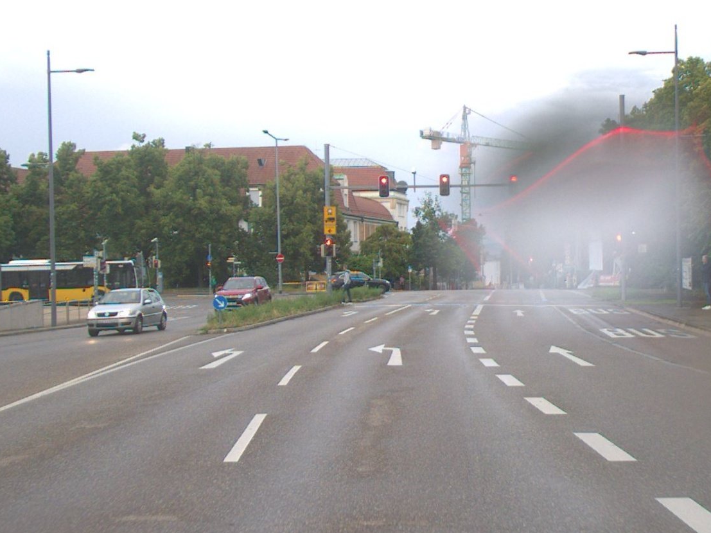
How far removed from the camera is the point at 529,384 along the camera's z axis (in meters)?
14.1

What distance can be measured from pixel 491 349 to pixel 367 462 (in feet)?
40.4

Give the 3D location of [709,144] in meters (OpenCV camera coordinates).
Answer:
(16.26, -5.39, 46.38)

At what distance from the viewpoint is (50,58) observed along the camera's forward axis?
4210cm

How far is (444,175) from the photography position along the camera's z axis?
52510 millimetres

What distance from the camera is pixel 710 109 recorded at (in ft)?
151

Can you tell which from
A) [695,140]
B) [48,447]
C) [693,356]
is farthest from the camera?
[695,140]

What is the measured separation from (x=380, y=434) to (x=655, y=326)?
21410 millimetres

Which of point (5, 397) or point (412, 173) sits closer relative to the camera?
point (5, 397)

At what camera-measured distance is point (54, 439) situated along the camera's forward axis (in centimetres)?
1008

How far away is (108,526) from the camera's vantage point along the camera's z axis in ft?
21.2

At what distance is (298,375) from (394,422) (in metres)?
5.09

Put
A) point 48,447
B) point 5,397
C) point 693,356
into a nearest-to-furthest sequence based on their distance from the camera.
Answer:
1. point 48,447
2. point 5,397
3. point 693,356

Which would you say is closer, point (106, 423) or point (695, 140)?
point (106, 423)

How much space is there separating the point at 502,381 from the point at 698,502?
7.74 metres

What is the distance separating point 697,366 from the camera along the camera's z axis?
16.8m

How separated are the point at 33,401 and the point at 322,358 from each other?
579 cm

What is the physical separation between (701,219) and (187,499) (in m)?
36.8

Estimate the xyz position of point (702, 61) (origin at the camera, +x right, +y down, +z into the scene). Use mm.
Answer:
(18679, -10543, 54363)

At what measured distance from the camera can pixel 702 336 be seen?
24.8 meters

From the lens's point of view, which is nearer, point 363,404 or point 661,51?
point 363,404

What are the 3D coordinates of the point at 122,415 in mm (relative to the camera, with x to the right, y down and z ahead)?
(-2523, 1543, 11648)

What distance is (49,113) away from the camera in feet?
138
